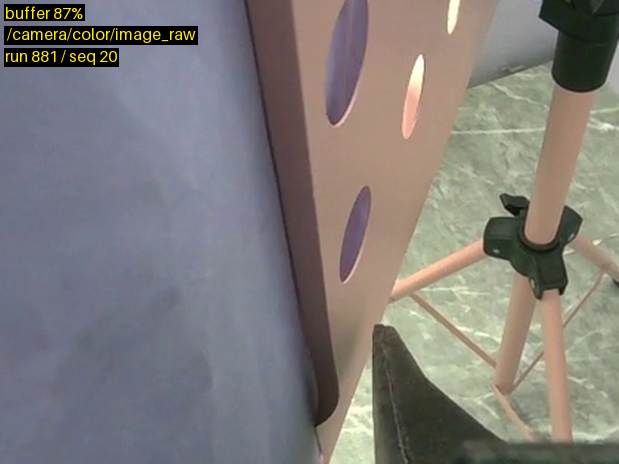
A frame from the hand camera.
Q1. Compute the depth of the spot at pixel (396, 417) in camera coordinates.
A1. 8.4 cm

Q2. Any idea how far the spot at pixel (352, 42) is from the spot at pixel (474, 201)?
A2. 68.5 cm

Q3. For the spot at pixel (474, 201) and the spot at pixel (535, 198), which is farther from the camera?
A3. the spot at pixel (474, 201)

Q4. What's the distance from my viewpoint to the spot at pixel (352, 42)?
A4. 8.6 cm

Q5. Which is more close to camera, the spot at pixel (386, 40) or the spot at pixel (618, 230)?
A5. the spot at pixel (386, 40)

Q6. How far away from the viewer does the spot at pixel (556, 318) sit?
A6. 38.7 cm

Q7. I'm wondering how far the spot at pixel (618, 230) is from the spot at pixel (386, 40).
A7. 67.7 cm

